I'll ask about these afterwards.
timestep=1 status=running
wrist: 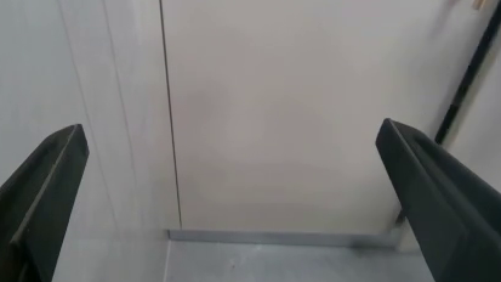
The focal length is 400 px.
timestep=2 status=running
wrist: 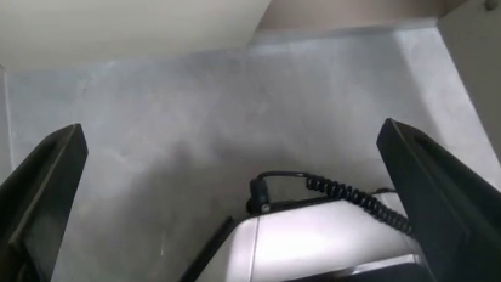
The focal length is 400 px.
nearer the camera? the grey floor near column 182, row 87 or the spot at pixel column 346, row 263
The spot at pixel column 346, row 263

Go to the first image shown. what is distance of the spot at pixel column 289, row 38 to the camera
About 499 mm

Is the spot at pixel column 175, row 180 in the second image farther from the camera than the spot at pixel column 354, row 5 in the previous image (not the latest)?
Yes

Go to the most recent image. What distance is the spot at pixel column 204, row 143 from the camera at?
About 741 mm

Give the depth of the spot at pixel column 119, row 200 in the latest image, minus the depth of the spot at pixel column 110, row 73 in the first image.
313 mm

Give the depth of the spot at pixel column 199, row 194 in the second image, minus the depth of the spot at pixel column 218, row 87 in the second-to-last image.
185 mm

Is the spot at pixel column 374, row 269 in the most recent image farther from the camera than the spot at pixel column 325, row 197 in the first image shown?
No

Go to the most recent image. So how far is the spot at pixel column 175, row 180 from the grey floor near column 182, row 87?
About 175 mm

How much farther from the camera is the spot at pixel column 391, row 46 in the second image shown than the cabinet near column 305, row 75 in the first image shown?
340 mm

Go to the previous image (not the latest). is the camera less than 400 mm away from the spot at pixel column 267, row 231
No

